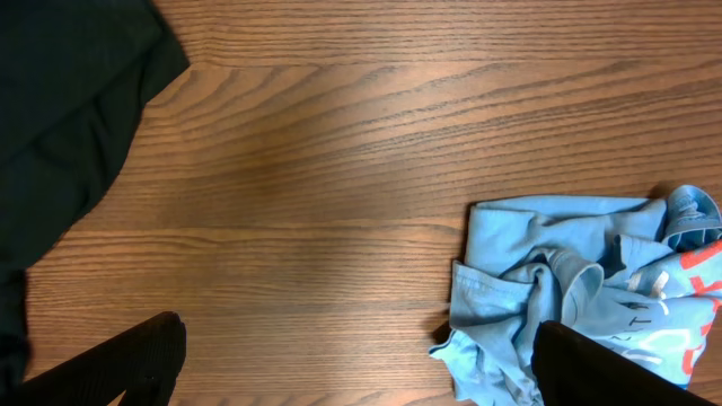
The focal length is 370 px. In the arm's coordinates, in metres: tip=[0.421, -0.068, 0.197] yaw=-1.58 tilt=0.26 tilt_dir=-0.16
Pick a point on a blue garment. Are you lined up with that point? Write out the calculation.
Blue garment: at (640, 294)
Where the gripper would land: (351, 196)
Error right in the image ≈ 0.209 m
Error up in the image ≈ -0.063 m
Image right, in the arm's axes = (cos(yaw), sin(yaw)) = (cos(-1.58), sin(-1.58)) = (-0.009, -1.000)
Image up, in the arm's axes = (-sin(yaw), cos(yaw)) = (1.000, -0.009)
Move = error right · image right + error up · image up = 0.209 · (-0.009, -1.000) + (-0.063) · (1.000, -0.009) = (-0.065, -0.208) m
New position = tip + move = (0.421, -0.068) + (-0.065, -0.208) = (0.356, -0.276) m
Length of the move = √((-0.065)² + (-0.208)²) = 0.218 m
Lined up (within 0.02 m)? 0.218 ≥ 0.02, so no
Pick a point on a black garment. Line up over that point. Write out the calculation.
Black garment: at (91, 51)
Where the gripper would land: (351, 196)
Error right in the image ≈ -0.176 m
Error up in the image ≈ 0.104 m
Image right, in the arm's axes = (cos(yaw), sin(yaw)) = (cos(-1.58), sin(-1.58)) = (-0.009, -1.000)
Image up, in the arm's axes = (-sin(yaw), cos(yaw)) = (1.000, -0.009)
Move = error right · image right + error up · image up = -0.176 · (-0.009, -1.000) + 0.104 · (1.000, -0.009) = (0.106, 0.175) m
New position = tip + move = (0.421, -0.068) + (0.106, 0.175) = (0.527, 0.107) m
Length of the move = √(0.106² + 0.175²) = 0.205 m
Lined up to begin with (within 0.02 m)? 0.205 ≥ 0.02, so no
